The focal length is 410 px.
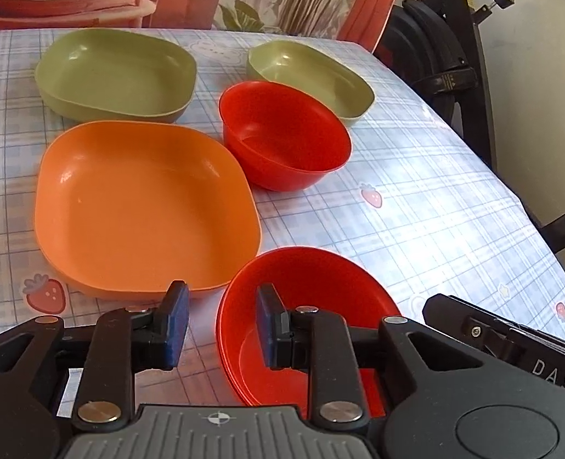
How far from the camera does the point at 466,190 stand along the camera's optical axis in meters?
0.482

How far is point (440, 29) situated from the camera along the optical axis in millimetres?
806

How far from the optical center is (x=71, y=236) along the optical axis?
0.789 feet

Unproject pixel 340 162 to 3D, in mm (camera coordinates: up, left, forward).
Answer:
(55, -49, 338)

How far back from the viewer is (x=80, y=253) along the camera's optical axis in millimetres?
238

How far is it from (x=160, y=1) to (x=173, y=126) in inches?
16.99

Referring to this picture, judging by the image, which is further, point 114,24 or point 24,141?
point 114,24

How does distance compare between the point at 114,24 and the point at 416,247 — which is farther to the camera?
the point at 114,24

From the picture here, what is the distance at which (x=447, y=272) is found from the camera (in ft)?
1.217

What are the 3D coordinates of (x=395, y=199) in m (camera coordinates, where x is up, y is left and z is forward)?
(0.029, -0.116, 0.408)

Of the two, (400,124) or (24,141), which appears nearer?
(24,141)

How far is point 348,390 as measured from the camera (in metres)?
0.070

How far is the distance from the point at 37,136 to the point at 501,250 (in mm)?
491

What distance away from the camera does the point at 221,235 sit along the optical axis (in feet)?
0.935

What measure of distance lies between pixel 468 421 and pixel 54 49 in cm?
40.7

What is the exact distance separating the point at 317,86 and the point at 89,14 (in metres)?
0.380

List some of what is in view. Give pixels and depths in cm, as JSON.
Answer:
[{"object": "orange plate", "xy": [145, 207], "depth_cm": 28.0}]

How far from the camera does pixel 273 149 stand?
14.92 inches
